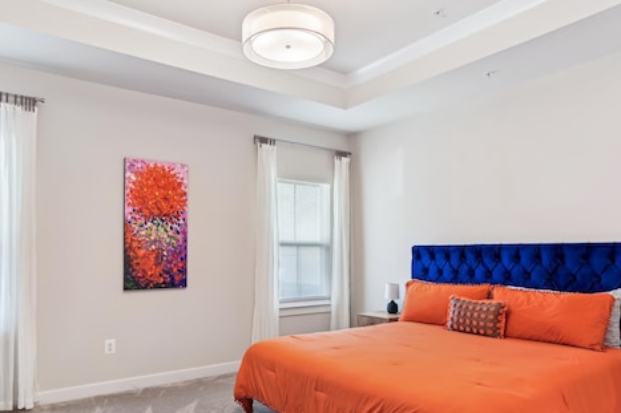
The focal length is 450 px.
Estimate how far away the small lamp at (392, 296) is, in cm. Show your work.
Edge pixels: (392, 282), (392, 314)
Real span ≈ 34.7 cm
Apparent span = 314 - 282 = 32 px
Depth = focal length · real span / apparent span = 450 · 34.7 / 32 = 488.0 cm
